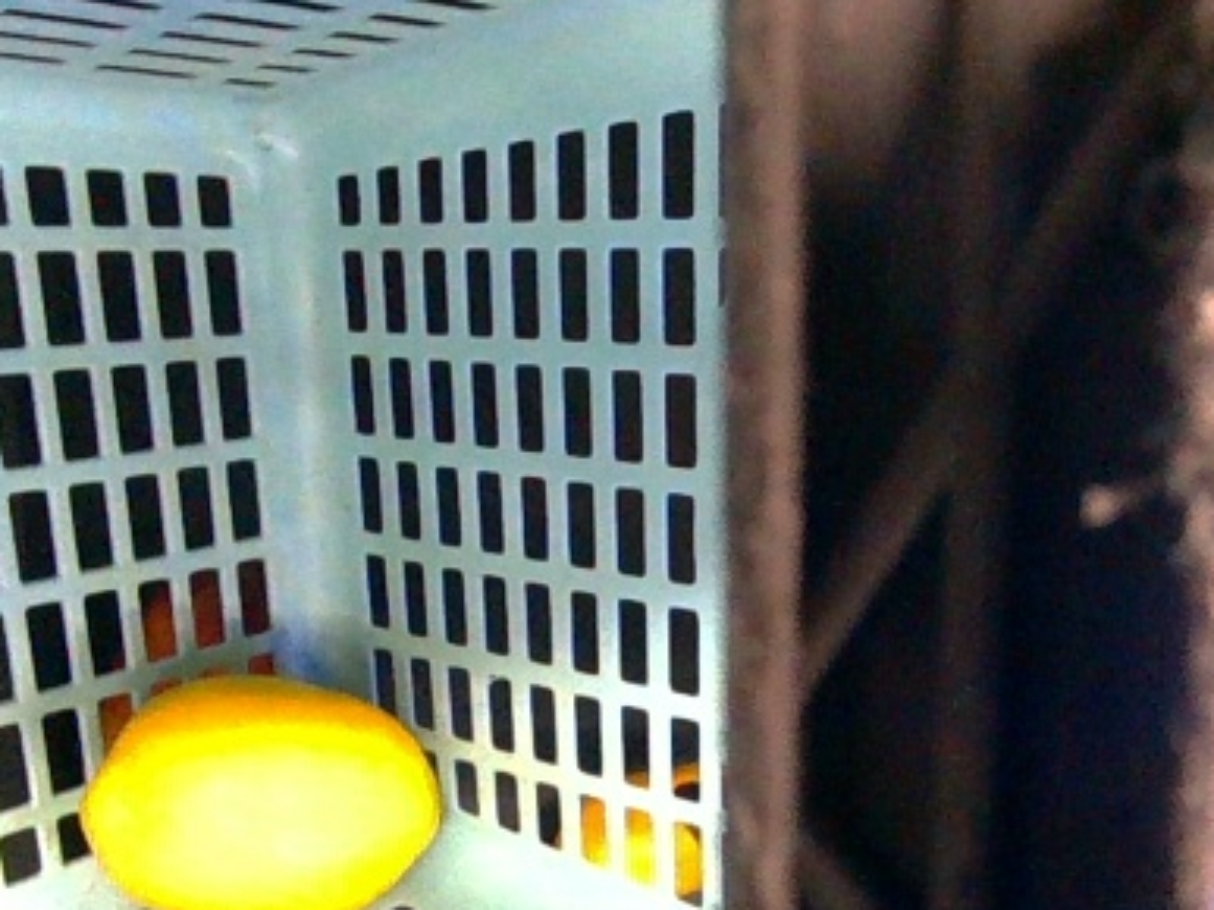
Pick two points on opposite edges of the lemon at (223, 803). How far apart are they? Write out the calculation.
Real span ≈ 8.0 cm
Endpoints: (83, 803), (440, 803)
Span in the image = 440 - 83 = 357 px
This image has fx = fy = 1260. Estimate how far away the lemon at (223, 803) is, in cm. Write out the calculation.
Depth = focal length × real span / span in the image = 1260 × 8.0 / 357 = 28.2 cm
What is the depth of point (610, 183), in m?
0.255
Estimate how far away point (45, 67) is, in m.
0.260
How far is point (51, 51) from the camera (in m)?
0.248
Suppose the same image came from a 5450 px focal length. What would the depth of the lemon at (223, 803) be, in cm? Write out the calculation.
Depth = focal length × real span / span in the image = 5450 × 8.0 / 357 = 122.1 cm
